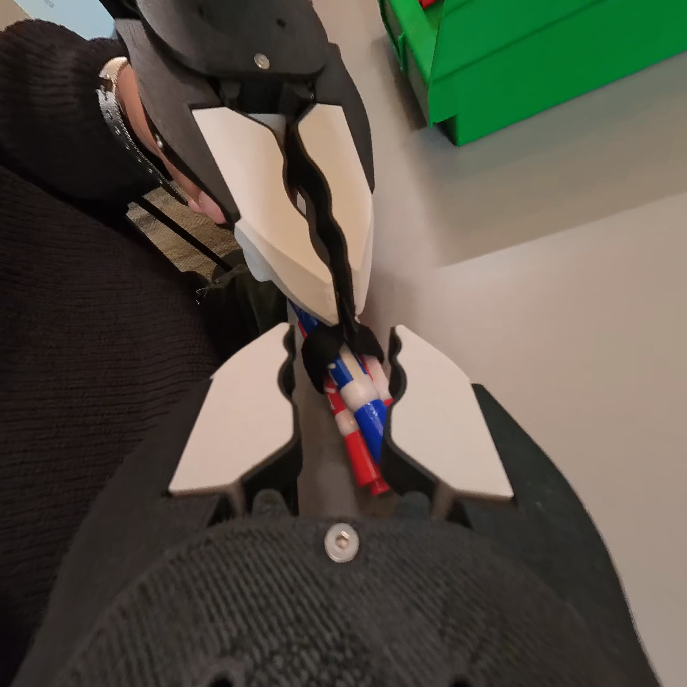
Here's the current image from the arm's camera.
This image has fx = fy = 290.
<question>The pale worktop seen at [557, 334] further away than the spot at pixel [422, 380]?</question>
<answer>yes</answer>
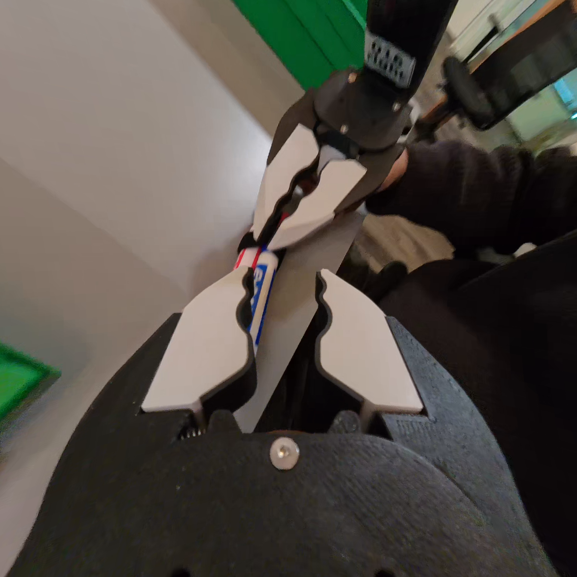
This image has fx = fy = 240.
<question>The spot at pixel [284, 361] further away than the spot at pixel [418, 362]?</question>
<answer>yes</answer>
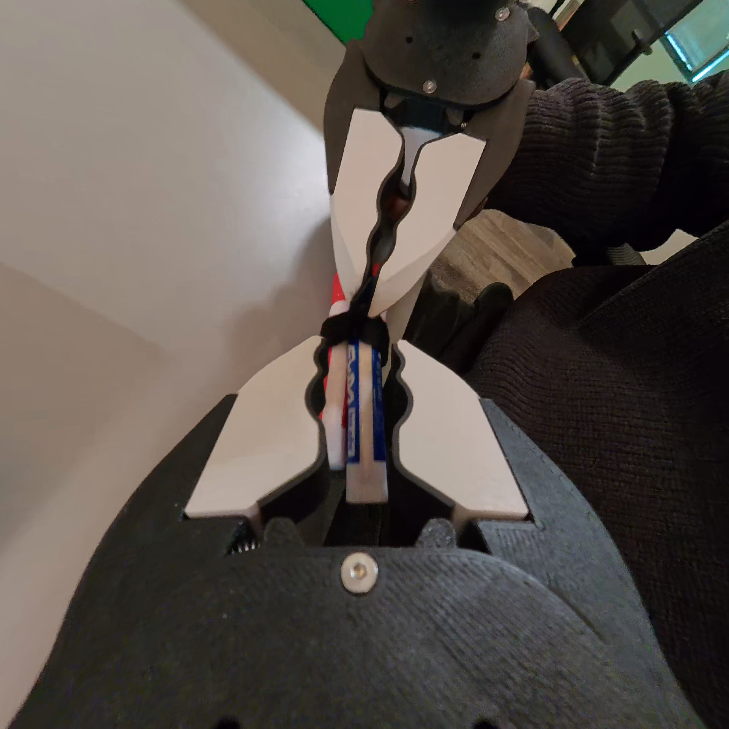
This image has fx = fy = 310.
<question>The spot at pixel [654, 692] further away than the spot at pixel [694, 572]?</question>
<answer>no</answer>
